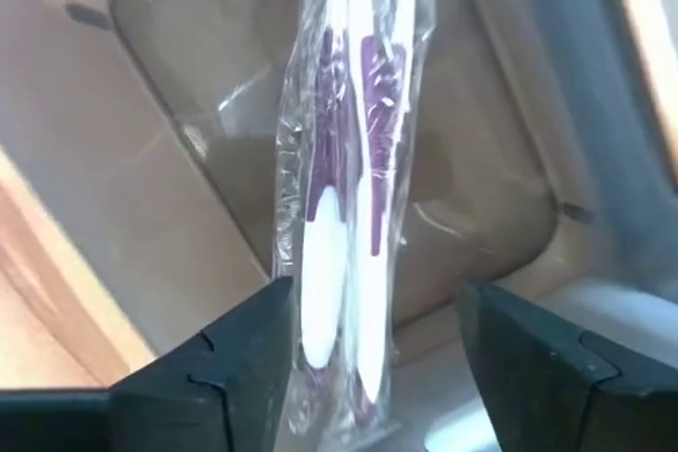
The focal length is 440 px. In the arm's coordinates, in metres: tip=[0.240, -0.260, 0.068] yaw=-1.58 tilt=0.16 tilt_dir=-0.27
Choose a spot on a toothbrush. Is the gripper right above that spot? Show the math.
Toothbrush: at (324, 239)
Spot straight below the gripper: (376, 267)
Error right in the image: about -0.015 m
Error up in the image: about 0.007 m
Image right, in the arm's axes = (cos(yaw), sin(yaw)) = (cos(-1.58), sin(-1.58)) = (-0.009, -1.000)
Image up, in the arm's axes = (-sin(yaw), cos(yaw)) = (1.000, -0.009)
Move = error right * image right + error up * image up = -0.015 * (-0.009, -1.000) + 0.007 * (1.000, -0.009) = (0.007, 0.015) m
Target = tip + move = (0.240, -0.260) + (0.007, 0.015) = (0.247, -0.245) m
Distance to move = sqrt(0.007^2 + 0.015^2) = 0.017 m
Lined up (within 0.02 m)? 0.017 < 0.02, so yes
